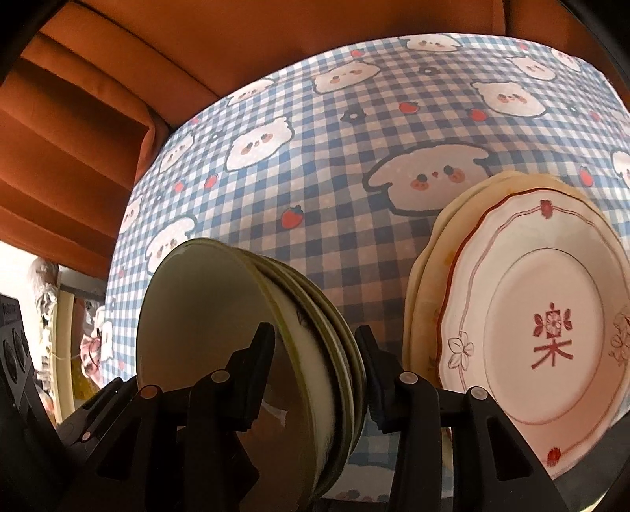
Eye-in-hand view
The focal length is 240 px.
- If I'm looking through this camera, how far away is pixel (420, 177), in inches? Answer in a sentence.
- Seen from the camera, pixel (420, 177) lies at a depth of 7.1 in.
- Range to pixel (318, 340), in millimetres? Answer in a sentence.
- In camera coordinates, pixel (318, 340) has a depth of 84 mm.
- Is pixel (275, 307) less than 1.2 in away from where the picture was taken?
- Nope.
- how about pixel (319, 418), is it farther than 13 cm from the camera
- Nope.
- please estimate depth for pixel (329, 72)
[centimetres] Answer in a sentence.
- The distance between the lens and pixel (329, 72) is 27.7 cm.
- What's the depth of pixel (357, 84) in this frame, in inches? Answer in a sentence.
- From where the picture was taken, pixel (357, 84) is about 9.7 in away.
